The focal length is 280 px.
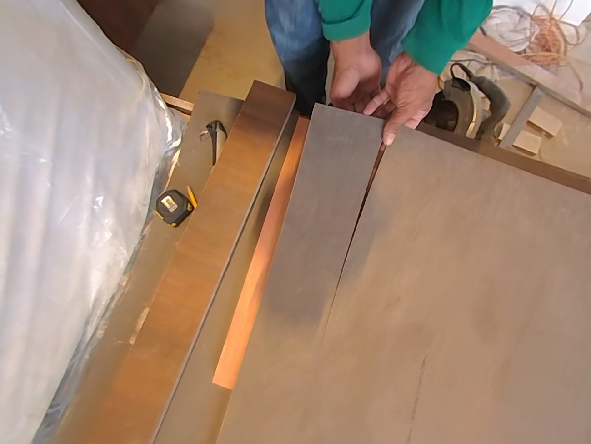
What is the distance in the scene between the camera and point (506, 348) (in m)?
0.520

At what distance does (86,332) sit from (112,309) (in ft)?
0.188

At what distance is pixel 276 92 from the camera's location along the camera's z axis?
61.4cm

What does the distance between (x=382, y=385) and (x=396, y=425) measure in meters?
0.068

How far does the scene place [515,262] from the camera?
0.530m

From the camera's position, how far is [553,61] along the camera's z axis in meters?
0.990

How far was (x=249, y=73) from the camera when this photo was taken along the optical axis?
100.7 cm

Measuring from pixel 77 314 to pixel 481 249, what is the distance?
75.1cm

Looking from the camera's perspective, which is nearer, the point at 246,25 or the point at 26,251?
the point at 26,251

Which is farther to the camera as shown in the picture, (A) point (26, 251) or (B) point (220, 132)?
(B) point (220, 132)

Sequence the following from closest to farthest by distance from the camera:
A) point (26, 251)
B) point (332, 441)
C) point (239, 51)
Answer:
point (26, 251)
point (332, 441)
point (239, 51)

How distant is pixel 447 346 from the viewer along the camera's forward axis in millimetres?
516

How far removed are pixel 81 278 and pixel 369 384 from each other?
0.548m

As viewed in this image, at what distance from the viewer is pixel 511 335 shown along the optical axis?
20.56 inches

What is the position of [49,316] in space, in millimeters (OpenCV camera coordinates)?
(-405, 156, 464)

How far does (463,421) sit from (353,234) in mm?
375

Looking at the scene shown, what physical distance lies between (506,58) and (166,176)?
1.183 meters

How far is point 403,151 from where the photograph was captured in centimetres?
49.7

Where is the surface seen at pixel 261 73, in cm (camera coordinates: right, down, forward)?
(-12.1, -52.9, 100.7)

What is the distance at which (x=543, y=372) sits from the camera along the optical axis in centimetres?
51.4

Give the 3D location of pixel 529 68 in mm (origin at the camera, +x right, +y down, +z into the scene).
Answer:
(813, -534, 977)

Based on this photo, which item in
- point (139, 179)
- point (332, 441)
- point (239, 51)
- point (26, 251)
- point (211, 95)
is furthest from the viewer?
point (239, 51)
